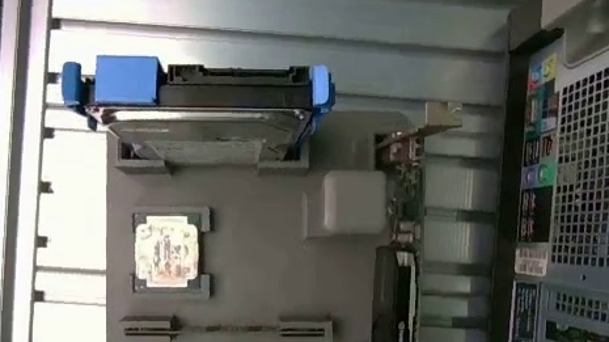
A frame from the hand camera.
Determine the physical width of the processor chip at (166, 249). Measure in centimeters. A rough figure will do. Close to 4 cm.
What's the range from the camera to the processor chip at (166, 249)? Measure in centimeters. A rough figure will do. Approximately 35 cm.
